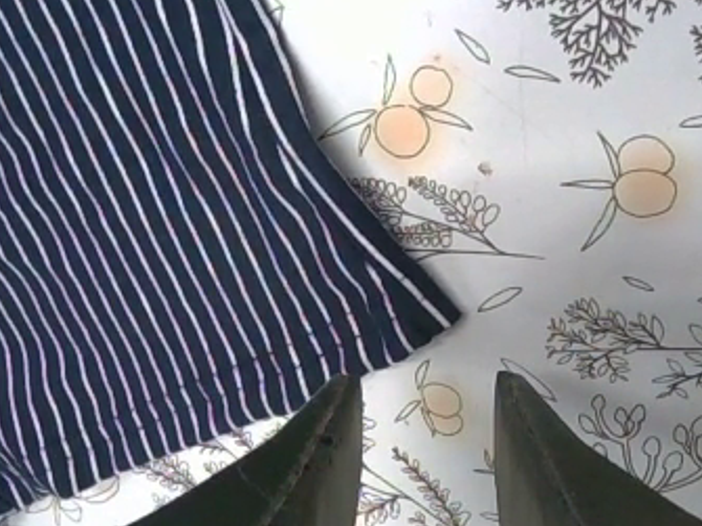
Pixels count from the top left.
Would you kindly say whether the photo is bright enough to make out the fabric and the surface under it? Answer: Yes, it is bright enough to make out both clearly, although the image is slightly soft.
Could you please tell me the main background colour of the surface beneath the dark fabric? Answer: White or pale grey
The spot at (621, 478) further away than the spot at (577, 298)? (Y/N) Answer: N
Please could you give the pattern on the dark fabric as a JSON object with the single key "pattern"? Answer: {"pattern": "stripes"}
From where the camera is, is the spot at pixel (17, 154) the more distant one compared to the spot at (568, 271)? (Y/N) Answer: Y
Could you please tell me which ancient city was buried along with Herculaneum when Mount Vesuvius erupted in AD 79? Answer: The ancient Roman city of Pompeii was buried in that eruption.
